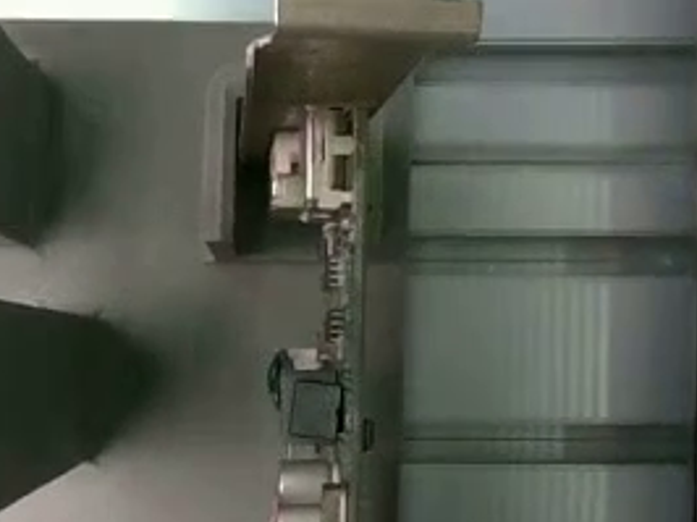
The surface at (281, 266) vs the surface at (69, 462): is the first one farther from the camera? Answer in JSON.

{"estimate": true}

Between the surface at (614, 187) and the surface at (491, 292), what's the distance in cm? Answer in JSON.

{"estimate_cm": 3.3}

Now find how far the surface at (281, 266) is from the surface at (659, 119). (Unit: cm) Answer in JSON.

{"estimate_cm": 8.3}

